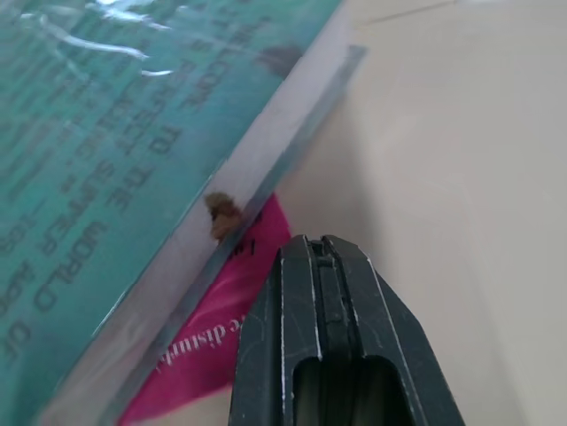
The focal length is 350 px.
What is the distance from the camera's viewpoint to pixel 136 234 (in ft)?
0.264

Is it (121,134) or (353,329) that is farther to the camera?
(121,134)

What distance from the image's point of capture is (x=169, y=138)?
3.57 inches

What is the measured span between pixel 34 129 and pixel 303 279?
0.092m

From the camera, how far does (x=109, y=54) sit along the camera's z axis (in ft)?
0.356

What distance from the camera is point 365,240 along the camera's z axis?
0.123 m

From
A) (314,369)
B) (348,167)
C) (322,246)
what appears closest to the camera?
(314,369)

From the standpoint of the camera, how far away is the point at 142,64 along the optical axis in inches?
4.07

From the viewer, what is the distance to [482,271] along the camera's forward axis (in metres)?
0.112

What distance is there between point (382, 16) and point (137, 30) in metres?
0.117

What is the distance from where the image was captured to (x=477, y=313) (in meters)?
0.108

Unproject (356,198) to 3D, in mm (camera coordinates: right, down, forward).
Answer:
(29, -5, 129)

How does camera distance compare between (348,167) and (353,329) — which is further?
(348,167)

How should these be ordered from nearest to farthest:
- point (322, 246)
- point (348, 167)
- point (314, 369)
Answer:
point (314, 369)
point (322, 246)
point (348, 167)

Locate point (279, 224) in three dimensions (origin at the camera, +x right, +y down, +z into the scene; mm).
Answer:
(0, 5, 122)

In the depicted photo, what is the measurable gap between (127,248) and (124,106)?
0.044m

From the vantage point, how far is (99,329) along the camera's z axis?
0.073 metres

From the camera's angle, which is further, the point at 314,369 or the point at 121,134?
the point at 121,134

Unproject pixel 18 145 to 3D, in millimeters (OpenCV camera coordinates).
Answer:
(-76, -19, 101)

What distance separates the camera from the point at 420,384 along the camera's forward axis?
54 mm

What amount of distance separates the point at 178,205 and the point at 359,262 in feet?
0.142

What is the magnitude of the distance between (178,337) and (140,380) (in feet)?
0.051
